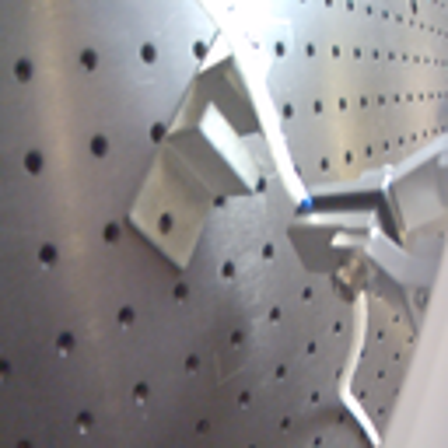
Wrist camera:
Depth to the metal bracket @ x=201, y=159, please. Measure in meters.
I'd say 0.134m.
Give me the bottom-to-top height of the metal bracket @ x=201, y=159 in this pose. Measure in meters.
It stands 0.028m high.
